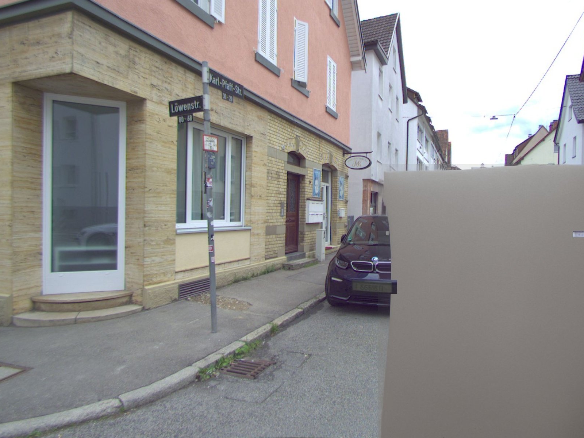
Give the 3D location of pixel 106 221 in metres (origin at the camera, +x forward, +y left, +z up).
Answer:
(5.69, 2.89, -0.04)

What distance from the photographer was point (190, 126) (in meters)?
6.70

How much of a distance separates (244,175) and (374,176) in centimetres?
1047

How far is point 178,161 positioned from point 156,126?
3.46 feet

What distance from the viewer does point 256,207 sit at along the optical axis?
8331 millimetres

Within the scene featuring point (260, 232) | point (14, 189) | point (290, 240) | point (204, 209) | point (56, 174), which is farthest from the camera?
point (290, 240)

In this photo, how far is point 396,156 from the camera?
22.7 metres

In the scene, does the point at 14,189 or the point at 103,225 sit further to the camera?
the point at 103,225

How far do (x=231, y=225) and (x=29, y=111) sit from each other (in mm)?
3998

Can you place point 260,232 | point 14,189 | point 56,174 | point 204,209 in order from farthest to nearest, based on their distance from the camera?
point 260,232
point 204,209
point 56,174
point 14,189

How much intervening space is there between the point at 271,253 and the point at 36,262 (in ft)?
16.2

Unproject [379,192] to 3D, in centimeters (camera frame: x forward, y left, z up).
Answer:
(1913, -464, 137)

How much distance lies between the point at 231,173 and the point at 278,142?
1.69 m

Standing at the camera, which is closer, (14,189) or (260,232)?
(14,189)

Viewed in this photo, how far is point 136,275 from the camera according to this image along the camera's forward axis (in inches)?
222

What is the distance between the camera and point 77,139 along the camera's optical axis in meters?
5.52

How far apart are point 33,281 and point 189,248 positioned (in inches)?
89.3

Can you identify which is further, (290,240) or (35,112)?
(290,240)

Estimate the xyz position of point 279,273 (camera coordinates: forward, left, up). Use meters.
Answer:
(8.64, 0.30, -1.24)

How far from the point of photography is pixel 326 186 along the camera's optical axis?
13.1 m

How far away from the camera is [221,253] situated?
7.28 m

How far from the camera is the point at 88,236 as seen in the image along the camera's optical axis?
5.62 meters

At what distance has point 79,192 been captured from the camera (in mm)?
5539
